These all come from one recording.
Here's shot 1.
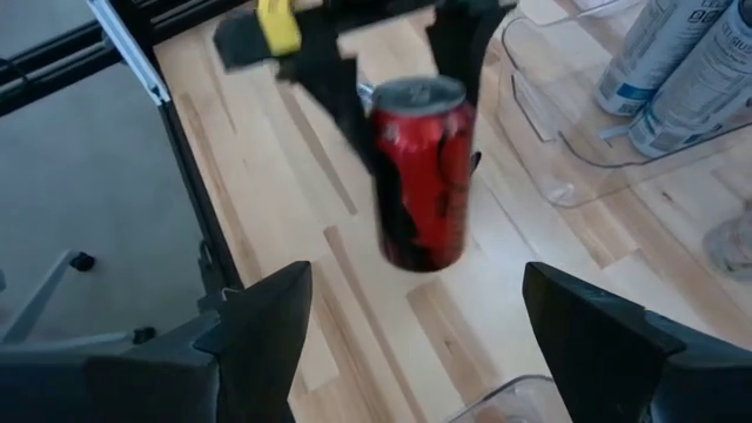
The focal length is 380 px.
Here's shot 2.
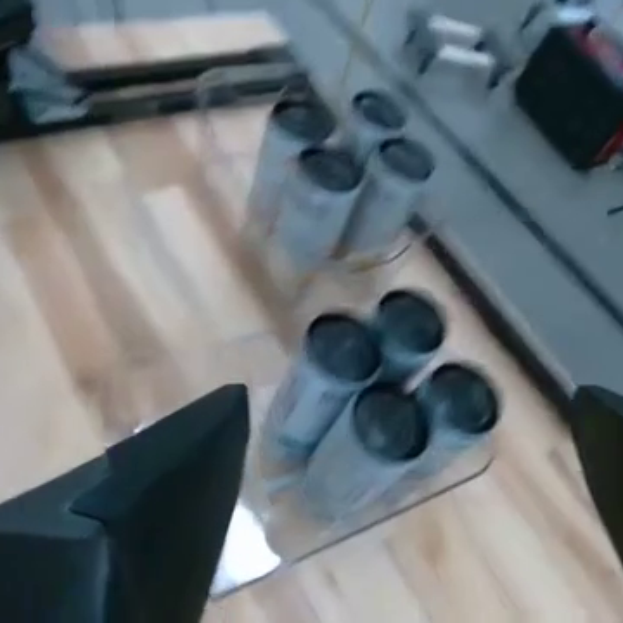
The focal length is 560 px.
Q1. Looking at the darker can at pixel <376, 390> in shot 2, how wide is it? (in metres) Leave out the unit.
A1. 0.052

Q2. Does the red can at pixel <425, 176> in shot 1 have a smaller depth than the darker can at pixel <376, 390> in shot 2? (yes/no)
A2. Yes.

